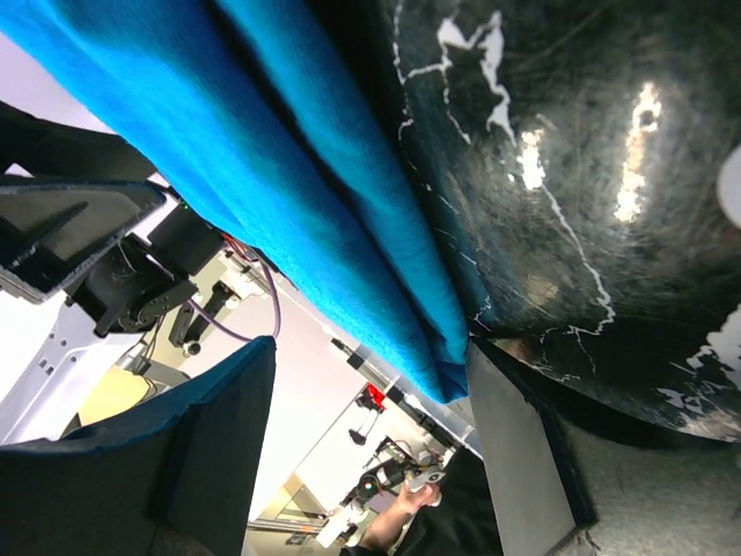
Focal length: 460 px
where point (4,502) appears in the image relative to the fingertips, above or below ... Below
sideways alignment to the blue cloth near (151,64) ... Left by 3.0 cm
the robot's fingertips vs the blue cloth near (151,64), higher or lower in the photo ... Lower
